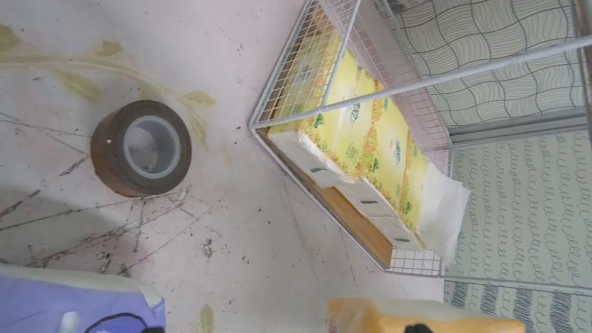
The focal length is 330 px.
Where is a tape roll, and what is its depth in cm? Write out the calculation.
Pixel: (141, 143)
Opposite edges: (134, 102), (147, 194)
Size in pixels = sqrt((147 - 134)^2 + (194 - 102)^2) = 93 px
True size: about 5.4 cm
Depth = focal length * true size / size in pixels = 330 * 5.4 / 93 = 19.2 cm
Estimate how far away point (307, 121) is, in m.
0.28
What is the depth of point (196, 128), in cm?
26.7
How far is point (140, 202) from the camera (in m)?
0.23
